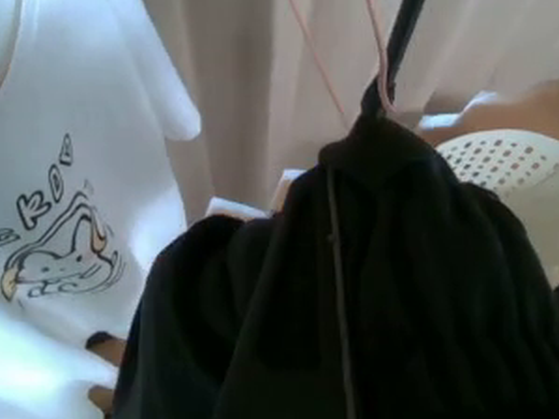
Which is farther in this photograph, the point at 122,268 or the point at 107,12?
the point at 122,268

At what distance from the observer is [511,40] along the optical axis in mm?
1333

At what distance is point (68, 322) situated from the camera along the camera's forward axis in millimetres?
810

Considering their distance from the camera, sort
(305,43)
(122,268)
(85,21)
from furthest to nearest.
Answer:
(305,43)
(122,268)
(85,21)

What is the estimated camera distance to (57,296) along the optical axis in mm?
746

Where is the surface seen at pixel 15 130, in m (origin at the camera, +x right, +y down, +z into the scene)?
(-0.208, -0.063, 0.498)

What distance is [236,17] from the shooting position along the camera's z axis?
86.4cm

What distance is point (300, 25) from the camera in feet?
3.235

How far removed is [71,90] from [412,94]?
0.948 m

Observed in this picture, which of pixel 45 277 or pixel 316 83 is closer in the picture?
pixel 45 277

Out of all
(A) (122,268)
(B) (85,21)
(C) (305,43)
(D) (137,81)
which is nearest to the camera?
(B) (85,21)

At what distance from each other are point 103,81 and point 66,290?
26.3 centimetres

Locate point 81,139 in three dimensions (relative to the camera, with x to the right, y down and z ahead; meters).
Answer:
(-0.200, -0.072, 0.638)

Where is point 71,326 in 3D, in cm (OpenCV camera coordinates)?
(-27.2, 15.4, 82.6)

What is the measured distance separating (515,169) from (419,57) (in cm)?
36.7

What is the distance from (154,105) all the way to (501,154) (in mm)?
877

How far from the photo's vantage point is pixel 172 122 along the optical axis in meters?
0.776

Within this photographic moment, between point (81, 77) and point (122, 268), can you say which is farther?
point (122, 268)

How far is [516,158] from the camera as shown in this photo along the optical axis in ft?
4.388

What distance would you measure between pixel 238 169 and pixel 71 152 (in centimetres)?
69.9

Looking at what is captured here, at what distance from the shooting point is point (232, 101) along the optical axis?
1.072 metres

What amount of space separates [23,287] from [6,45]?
31.0cm

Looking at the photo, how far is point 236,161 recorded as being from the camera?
1.272 meters
